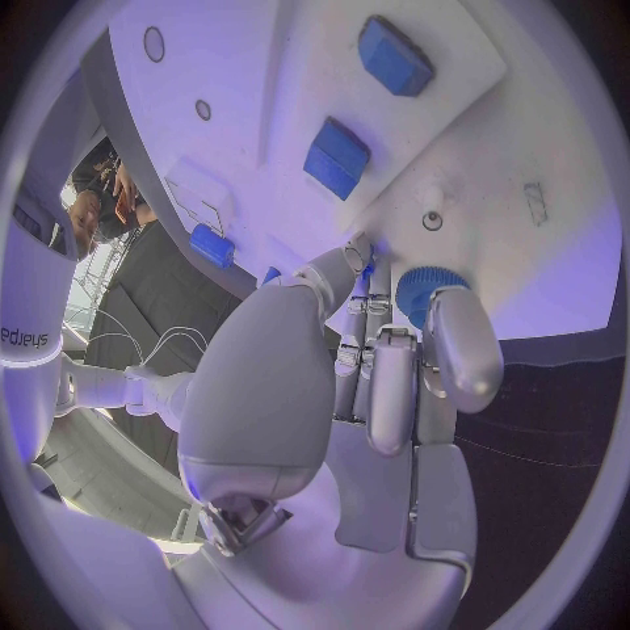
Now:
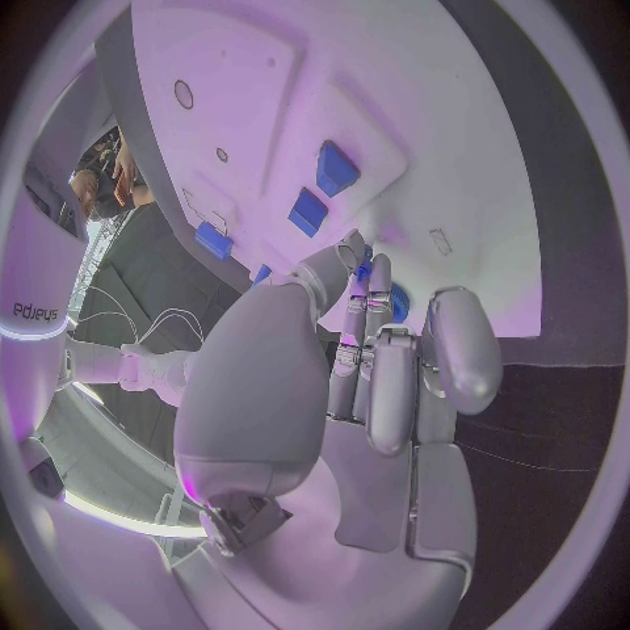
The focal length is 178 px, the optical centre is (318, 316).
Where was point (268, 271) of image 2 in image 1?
[276, 273]
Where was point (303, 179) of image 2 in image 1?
[328, 102]
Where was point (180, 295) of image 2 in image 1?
[190, 313]
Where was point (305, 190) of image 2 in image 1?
[331, 122]
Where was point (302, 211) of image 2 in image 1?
[330, 151]
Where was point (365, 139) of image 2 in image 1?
[440, 17]
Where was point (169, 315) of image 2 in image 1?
[175, 334]
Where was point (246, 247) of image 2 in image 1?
[249, 249]
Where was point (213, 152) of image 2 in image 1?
[192, 111]
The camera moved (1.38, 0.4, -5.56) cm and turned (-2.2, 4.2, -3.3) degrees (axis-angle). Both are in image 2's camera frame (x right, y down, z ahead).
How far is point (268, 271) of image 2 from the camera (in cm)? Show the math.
In image 1: (276, 273)
Lens distortion: too large to triangulate
Estimated depth ~ 24.4 cm
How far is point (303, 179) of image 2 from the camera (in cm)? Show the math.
In image 1: (328, 102)
Lens distortion: too large to triangulate
Estimated depth ~ 10.5 cm
